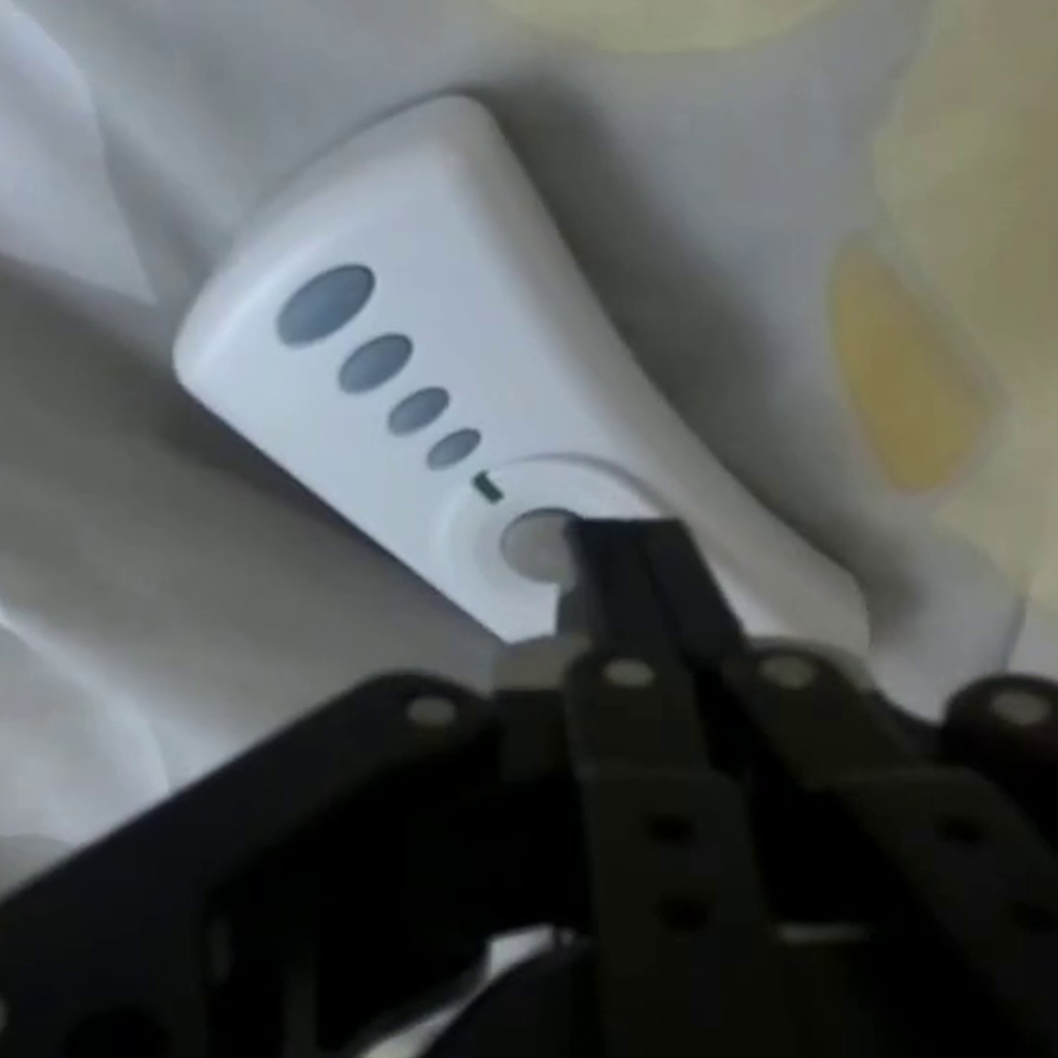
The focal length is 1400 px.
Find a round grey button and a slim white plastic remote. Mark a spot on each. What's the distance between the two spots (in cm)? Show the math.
Round grey button: pixel (332, 296), depth ≈ 20.3 cm
Slim white plastic remote: pixel (401, 349), depth ≈ 20.6 cm
Offset across the image ≈ 1.3 cm
Depth offset = 20.6 − 20.3 = 0.3 cm
Total distance = √(offset across the image² + depth offset²) = √(1.3² + 0.3²) = 1.3 cm
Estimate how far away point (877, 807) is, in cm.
10.0
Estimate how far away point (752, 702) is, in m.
0.12
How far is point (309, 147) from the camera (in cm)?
21.3
